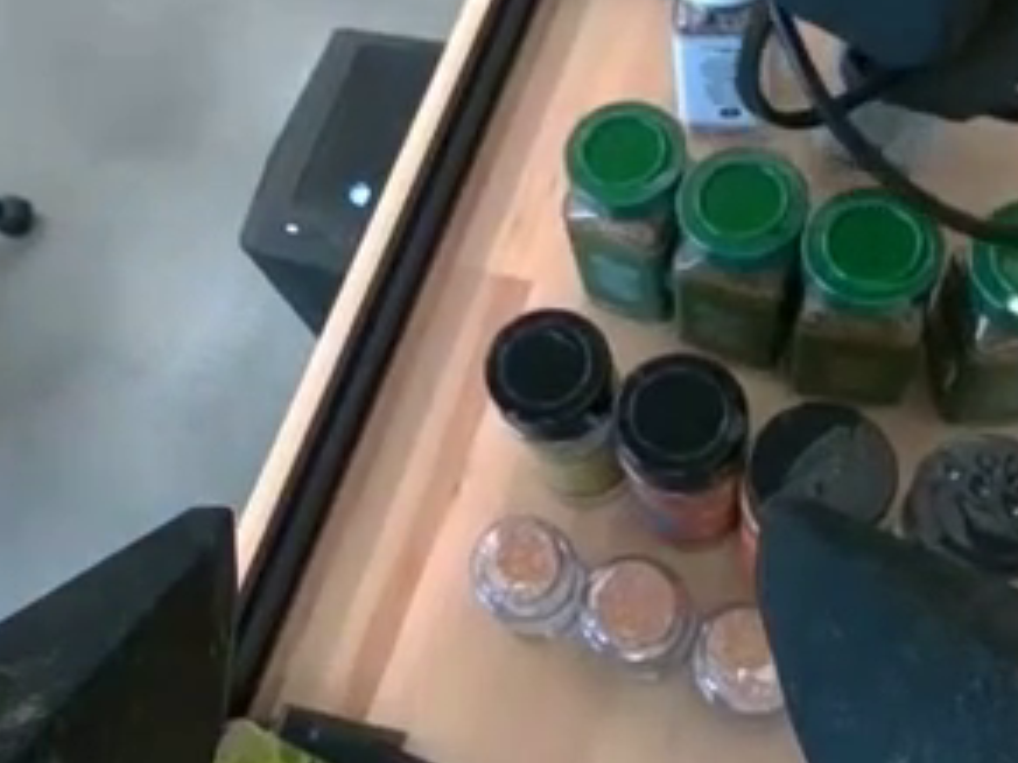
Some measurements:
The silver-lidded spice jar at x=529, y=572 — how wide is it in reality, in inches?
Probably around 1.6 inches.
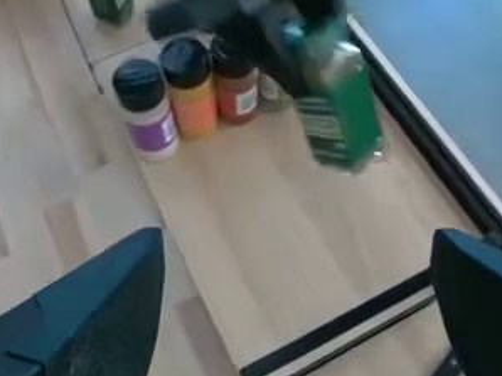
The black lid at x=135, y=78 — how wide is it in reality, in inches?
Probably around 1.6 inches.
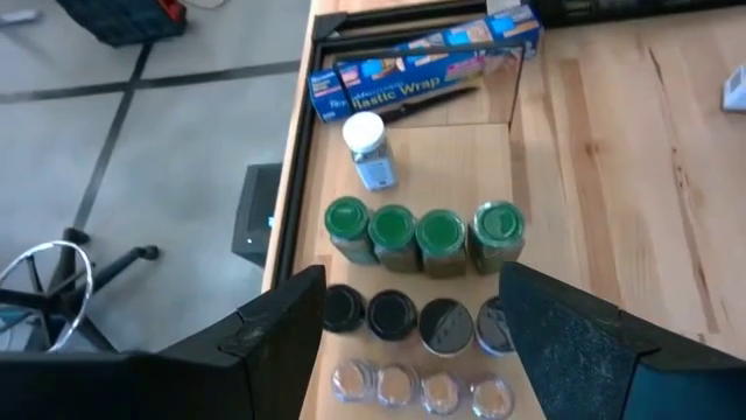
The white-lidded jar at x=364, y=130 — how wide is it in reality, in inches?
Probably around 1.7 inches.
